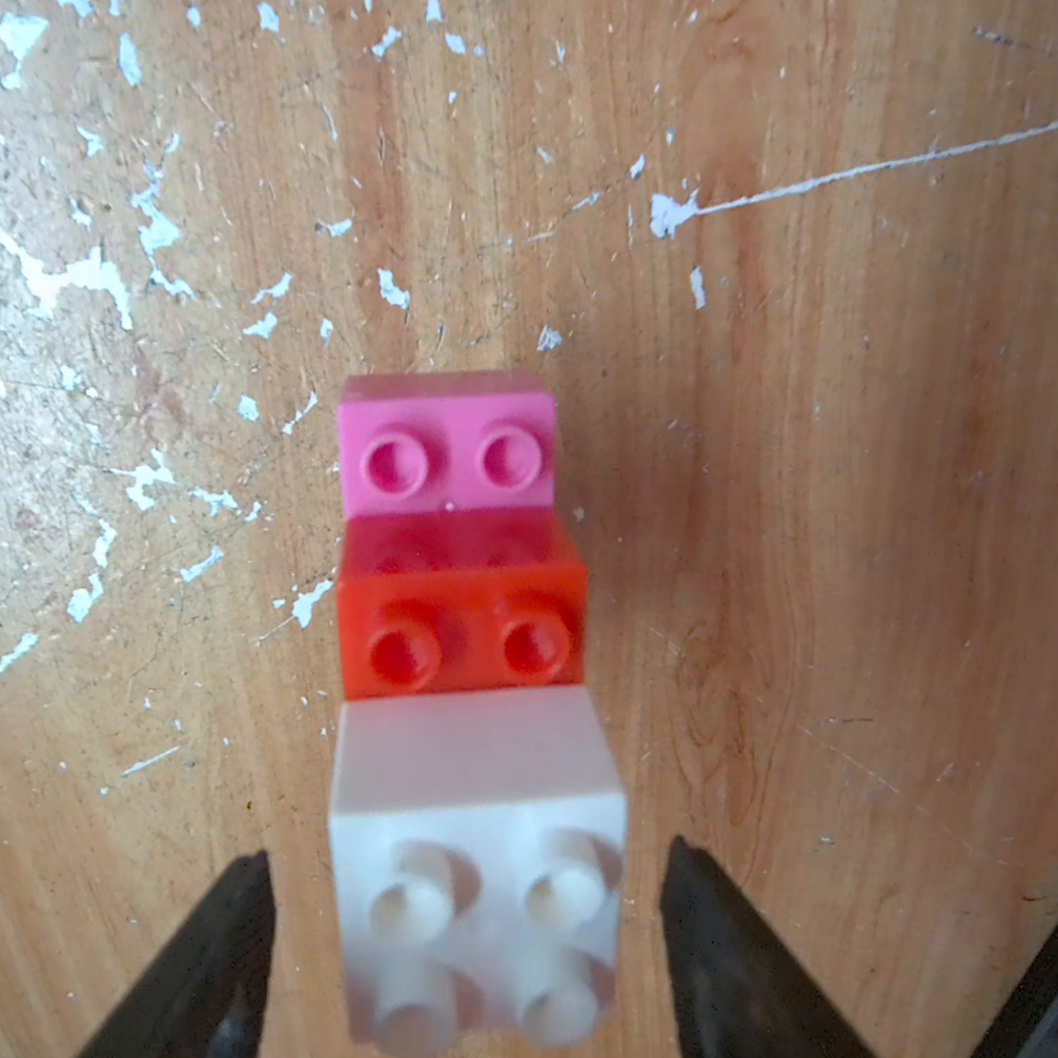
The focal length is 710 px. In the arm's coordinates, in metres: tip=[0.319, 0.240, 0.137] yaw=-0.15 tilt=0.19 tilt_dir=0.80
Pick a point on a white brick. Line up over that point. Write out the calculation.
White brick: pixel (476, 859)
Going straight down, the gripper lands at: (473, 891)
Error right in the picture ≈ -0.002 m
Error up in the picture ≈ 0.018 m
Picture right, in the arm's axes = (cos(yaw), sin(yaw)) = (cos(-0.15), sin(-0.15)) = (0.989, -0.149)
Picture up, in the arm's axes = (-sin(yaw), cos(yaw)) = (0.149, 0.989)
Move = error right × picture right + error up × picture up = -0.002 × (0.989, -0.149) + 0.018 × (0.149, 0.989) = (0.001, 0.018) m
Goal = tip + move = (0.319, 0.240) + (0.001, 0.018) = (0.320, 0.258) m
Distance to move = √(0.001² + 0.018²) = 0.018 m
Lined up before moving (within 0.02 m)? 0.018 < 0.02, so yes
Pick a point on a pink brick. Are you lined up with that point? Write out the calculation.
Pink brick: pixel (450, 444)
Going straight down, the gripper lands at: (473, 891)
Error right in the picture ≈ -0.002 m
Error up in the picture ≈ 0.051 m
Picture right, in the arm's axes = (cos(yaw), sin(yaw)) = (cos(-0.15), sin(-0.15)) = (0.989, -0.149)
Picture up, in the arm's axes = (-sin(yaw), cos(yaw)) = (0.149, 0.989)
Move = error right × picture right + error up × picture up = -0.002 × (0.989, -0.149) + 0.051 × (0.149, 0.989) = (0.006, 0.051) m
Goal = tip + move = (0.319, 0.240) + (0.006, 0.051) = (0.325, 0.291) m
Distance to move = √(0.006² + 0.051²) = 0.051 m
Lined up (within 0.02 m)? 0.051 ≥ 0.02, so no
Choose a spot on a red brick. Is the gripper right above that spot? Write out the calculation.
Red brick: pixel (466, 628)
Going straight down, the gripper lands at: (473, 891)
Error right in the picture ≈ -0.001 m
Error up in the picture ≈ 0.033 m
Picture right, in the arm's axes = (cos(yaw), sin(yaw)) = (cos(-0.15), sin(-0.15)) = (0.989, -0.149)
Picture up, in the arm's axes = (-sin(yaw), cos(yaw)) = (0.149, 0.989)
Move = error right × picture right + error up × picture up = -0.001 × (0.989, -0.149) + 0.033 × (0.149, 0.989) = (0.004, 0.033) m
Goal = tip + move = (0.319, 0.240) + (0.004, 0.033) = (0.323, 0.273) m
Distance to move = √(0.004² + 0.033²) = 0.033 m
Lined up (within 0.02 m)? 0.033 ≥ 0.02, so no
